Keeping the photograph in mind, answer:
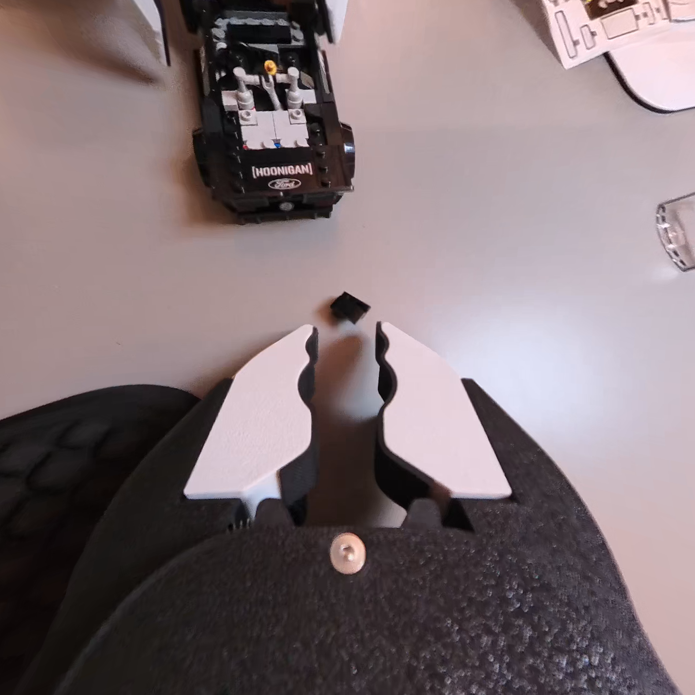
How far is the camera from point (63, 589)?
0.103 m

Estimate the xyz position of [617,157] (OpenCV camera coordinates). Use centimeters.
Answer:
(18.5, -13.0, 20.1)

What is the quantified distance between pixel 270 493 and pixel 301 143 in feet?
0.505

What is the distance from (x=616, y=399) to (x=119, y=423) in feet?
0.804

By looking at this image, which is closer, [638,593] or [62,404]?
[62,404]

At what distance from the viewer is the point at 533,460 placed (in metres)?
0.069

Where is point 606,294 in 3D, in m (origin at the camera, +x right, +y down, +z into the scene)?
(0.156, -0.032, 0.178)

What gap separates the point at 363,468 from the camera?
142 millimetres

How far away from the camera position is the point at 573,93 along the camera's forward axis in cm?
20.9

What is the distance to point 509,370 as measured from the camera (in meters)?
0.161

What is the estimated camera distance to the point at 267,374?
3.79 inches

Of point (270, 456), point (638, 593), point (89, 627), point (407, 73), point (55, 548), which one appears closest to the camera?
point (89, 627)

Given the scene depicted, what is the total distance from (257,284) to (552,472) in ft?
0.464

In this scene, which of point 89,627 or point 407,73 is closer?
point 89,627

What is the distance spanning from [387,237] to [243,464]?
0.142m

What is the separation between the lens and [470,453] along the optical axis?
0.231ft

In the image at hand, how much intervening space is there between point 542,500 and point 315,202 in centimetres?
15.1

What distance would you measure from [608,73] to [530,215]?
0.483 ft

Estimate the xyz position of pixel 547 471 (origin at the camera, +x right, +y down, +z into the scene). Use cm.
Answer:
(4.5, 2.8, 6.7)

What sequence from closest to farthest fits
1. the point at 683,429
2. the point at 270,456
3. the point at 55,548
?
1. the point at 270,456
2. the point at 55,548
3. the point at 683,429

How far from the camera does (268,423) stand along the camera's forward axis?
0.079 metres

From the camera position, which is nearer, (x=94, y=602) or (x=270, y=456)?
(x=94, y=602)

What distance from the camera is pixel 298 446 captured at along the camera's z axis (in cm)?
7.2
